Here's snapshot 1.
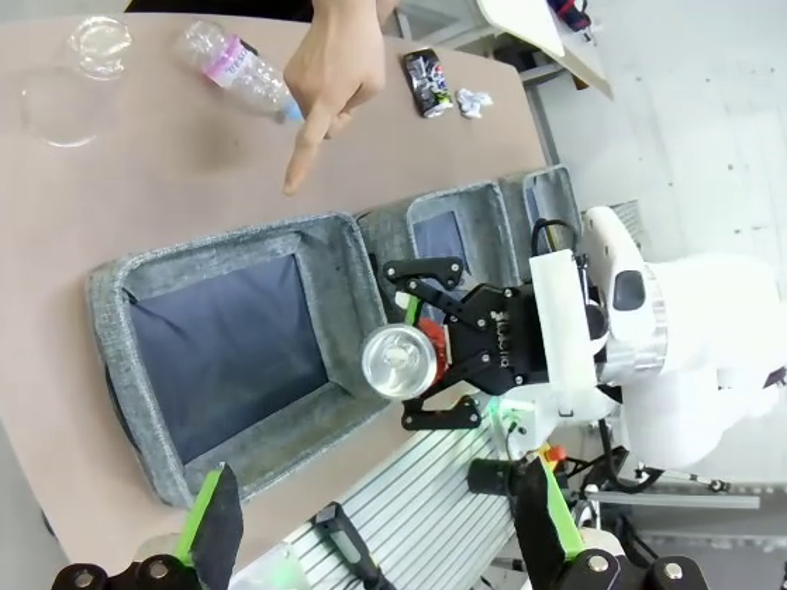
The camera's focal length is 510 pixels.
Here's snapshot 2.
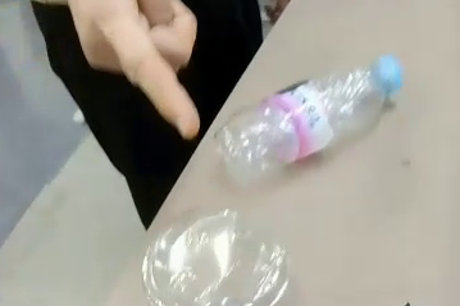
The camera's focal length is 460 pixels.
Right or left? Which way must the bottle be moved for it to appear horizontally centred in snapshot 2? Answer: left
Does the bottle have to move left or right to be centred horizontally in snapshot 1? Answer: right
